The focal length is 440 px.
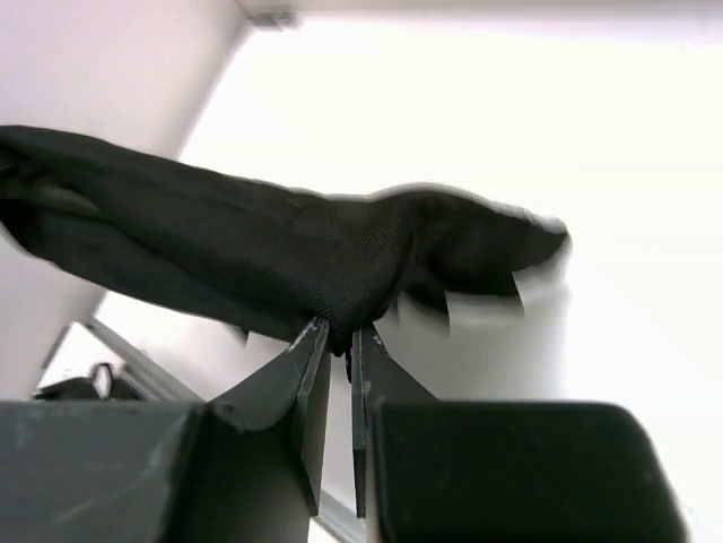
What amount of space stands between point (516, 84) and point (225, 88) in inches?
23.40

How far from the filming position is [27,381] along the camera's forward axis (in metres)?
0.828

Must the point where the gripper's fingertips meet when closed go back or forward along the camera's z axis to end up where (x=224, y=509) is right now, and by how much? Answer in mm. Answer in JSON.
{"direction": "back", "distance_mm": 107}

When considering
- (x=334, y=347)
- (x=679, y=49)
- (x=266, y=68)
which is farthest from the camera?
(x=266, y=68)

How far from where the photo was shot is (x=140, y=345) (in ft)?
2.476

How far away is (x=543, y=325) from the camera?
478mm

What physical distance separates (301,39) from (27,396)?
0.863 meters

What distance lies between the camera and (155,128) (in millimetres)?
886

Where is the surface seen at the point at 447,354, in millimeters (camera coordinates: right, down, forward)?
(100, 88, 512)

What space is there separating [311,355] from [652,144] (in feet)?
1.780

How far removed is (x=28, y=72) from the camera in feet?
2.309

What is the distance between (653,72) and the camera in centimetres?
52.0

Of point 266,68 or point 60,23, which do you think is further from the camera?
point 266,68

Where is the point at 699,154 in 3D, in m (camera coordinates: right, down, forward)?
(0.362, -0.133, 0.468)

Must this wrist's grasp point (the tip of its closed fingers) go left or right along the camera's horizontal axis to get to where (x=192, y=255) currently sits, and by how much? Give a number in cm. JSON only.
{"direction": "left", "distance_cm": 5.7}

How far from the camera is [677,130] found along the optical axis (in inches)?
19.15

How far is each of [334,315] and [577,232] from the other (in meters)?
0.439

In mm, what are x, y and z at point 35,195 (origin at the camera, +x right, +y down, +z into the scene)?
(-133, -34, 179)

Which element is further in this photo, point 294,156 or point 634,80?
point 294,156

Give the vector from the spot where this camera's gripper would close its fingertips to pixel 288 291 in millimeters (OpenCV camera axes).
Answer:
(-19, -12, 2)

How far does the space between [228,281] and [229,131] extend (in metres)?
0.767

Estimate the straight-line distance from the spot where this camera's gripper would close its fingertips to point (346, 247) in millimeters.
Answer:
28

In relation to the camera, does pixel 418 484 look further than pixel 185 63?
No

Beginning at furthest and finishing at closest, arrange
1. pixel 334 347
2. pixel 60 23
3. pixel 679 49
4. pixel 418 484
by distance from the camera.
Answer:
pixel 60 23, pixel 679 49, pixel 334 347, pixel 418 484

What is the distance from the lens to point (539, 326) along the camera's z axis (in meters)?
0.480

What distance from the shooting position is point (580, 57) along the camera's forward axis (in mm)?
570

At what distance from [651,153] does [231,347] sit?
602mm
